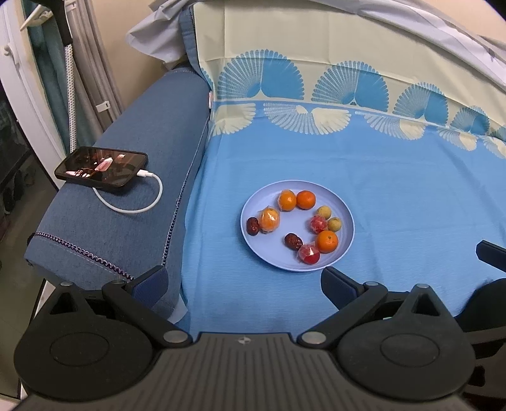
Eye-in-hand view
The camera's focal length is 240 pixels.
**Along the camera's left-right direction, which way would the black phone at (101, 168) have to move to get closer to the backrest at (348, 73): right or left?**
Right.

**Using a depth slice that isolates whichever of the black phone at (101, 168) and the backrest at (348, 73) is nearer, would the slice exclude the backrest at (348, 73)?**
Yes.

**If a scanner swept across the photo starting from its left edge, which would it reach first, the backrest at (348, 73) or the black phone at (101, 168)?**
The black phone.

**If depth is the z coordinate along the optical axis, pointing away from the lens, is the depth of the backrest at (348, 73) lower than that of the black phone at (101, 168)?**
No.

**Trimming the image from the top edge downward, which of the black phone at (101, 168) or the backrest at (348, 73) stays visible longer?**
The black phone.

